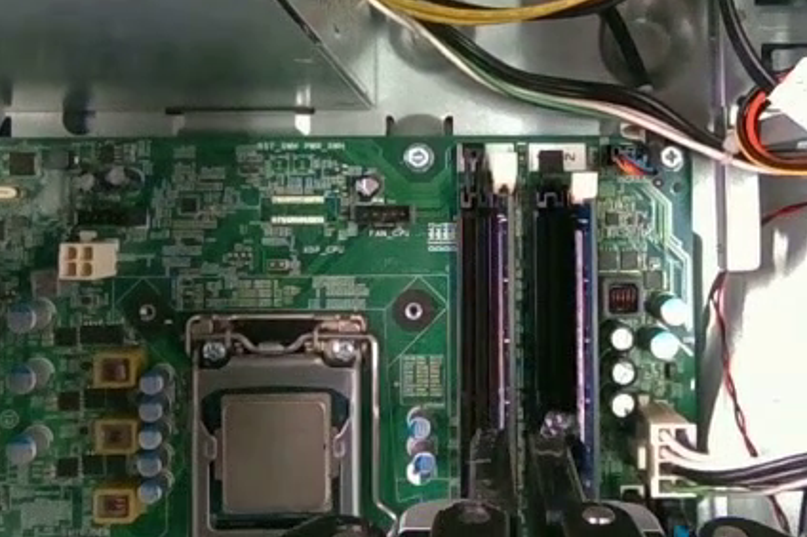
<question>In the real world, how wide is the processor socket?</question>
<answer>31mm</answer>
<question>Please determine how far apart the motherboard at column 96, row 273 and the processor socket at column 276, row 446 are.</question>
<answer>68mm</answer>
